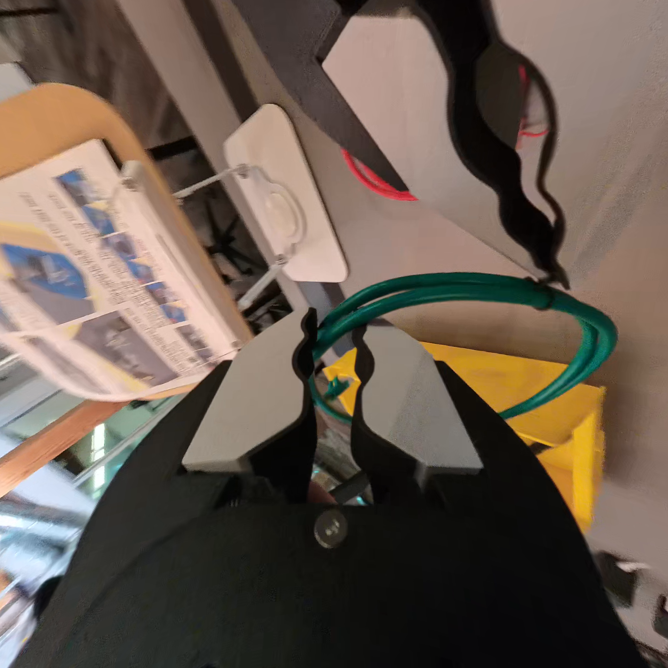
The point at (148, 80) appears at a camera distance of 168.2 centimetres.
Of the two, the point at (582, 229) and the point at (114, 375), the one nearest the camera is the point at (582, 229).
Of the point at (352, 469) and the point at (285, 444), the one sitting further away is the point at (352, 469).
From the point at (352, 469) to the point at (148, 80) it is 481.9 centimetres.
As far as I can tell, the point at (10, 358) is 295.2 centimetres from the camera.
Straight-line distance, the point at (10, 358) to the point at (397, 445): 447.9 centimetres.
In camera coordinates, the point at (397, 445) has a depth of 6.6 centimetres.
